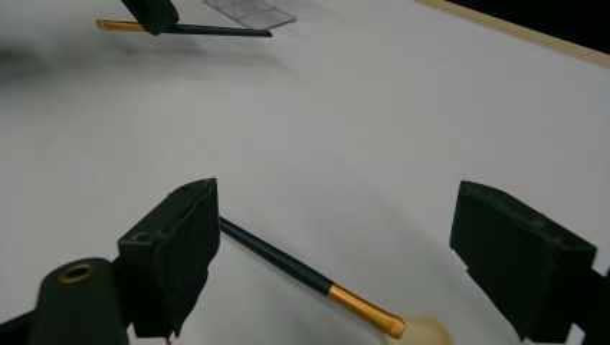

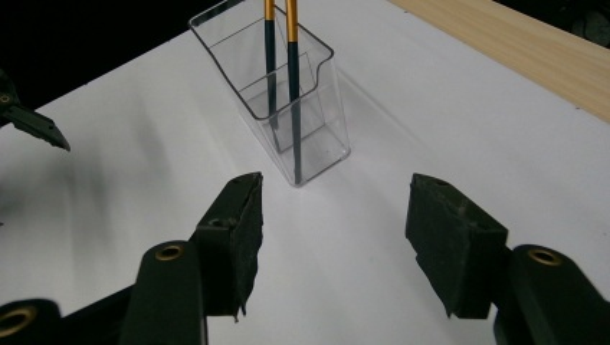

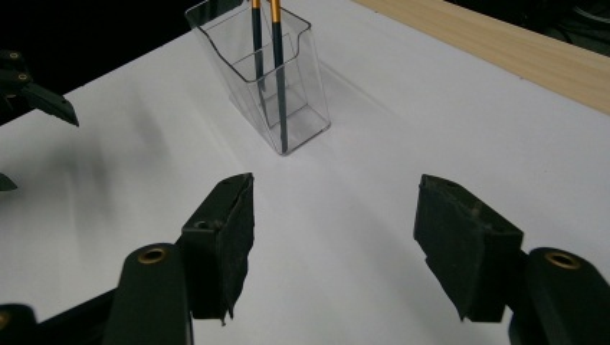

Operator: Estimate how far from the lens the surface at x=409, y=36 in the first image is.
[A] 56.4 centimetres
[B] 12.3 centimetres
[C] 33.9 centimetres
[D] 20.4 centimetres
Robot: [C]
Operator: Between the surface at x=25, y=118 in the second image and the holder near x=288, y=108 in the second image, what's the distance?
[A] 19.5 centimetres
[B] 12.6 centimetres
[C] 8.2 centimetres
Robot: [A]
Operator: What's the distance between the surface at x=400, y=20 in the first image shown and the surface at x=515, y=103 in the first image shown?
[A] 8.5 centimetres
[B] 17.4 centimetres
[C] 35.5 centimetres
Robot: [B]
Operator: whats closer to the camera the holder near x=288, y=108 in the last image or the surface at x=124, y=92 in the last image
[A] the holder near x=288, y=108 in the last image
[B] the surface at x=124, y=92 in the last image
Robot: [A]
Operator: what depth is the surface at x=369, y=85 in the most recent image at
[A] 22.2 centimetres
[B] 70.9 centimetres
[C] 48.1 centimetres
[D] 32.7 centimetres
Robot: [D]
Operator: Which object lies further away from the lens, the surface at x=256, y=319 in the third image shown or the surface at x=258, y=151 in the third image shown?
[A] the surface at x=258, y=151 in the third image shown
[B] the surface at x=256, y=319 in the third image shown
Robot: [A]
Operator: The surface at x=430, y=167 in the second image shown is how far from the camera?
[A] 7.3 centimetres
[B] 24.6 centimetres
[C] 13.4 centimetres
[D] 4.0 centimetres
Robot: [B]
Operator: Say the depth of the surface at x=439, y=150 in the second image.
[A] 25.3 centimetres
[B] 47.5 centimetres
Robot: [A]
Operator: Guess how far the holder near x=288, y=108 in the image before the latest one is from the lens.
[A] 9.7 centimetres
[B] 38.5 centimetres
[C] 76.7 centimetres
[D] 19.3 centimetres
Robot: [D]
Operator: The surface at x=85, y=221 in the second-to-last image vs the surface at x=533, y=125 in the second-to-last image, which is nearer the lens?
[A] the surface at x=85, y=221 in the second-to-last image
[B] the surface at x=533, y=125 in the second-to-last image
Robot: [B]
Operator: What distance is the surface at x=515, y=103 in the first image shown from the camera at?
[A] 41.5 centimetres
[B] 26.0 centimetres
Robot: [B]
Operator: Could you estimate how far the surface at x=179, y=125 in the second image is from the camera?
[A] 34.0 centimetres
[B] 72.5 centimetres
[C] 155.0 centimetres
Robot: [A]
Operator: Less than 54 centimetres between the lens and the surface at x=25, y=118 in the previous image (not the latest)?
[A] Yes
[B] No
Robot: [A]
